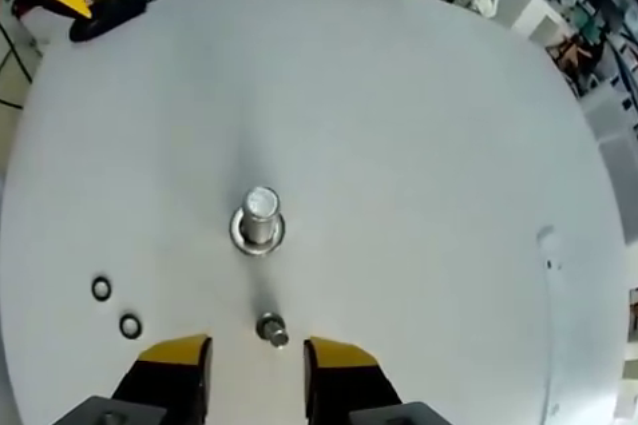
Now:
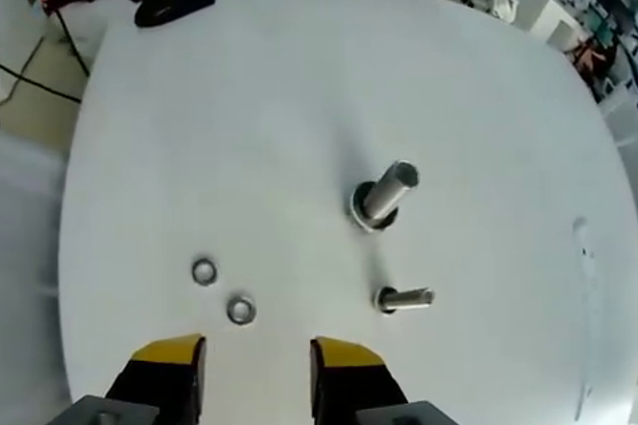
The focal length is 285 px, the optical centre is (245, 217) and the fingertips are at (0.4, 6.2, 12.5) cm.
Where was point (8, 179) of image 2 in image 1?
out of view
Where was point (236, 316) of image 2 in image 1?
[127, 331]
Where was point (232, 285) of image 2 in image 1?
[123, 301]
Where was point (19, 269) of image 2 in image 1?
out of view
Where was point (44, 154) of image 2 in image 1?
out of view
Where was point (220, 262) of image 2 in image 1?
[113, 280]
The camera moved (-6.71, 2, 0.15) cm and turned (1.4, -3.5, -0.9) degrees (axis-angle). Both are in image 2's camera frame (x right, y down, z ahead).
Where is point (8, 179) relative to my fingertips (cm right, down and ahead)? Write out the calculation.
Match in image 1: out of view, so can't triangulate
Depth by eye ≈ 19.4 cm
Right of the camera ≈ -21.9 cm
Down from the camera ≈ -3.5 cm
From the fingertips = (right, down, depth) − fingertips = (-21.9, -3.5, 19.4) − (0.4, 6.2, 12.5) = (-22.3, -9.7, 6.9) cm
Between the fingers? no
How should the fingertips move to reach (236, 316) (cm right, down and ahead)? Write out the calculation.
Match in image 1: (127, 331)
Lens distortion: too large to triangulate
Depth by eye ≈ 18.1 cm
Right of the camera ≈ -0.6 cm
Down from the camera ≈ 6.6 cm
From the fingertips = (right, down, depth) − fingertips = (-0.6, 6.6, 18.1) − (0.4, 6.2, 12.5) = (-1.0, 0.4, 5.6) cm
Between the fingers? no
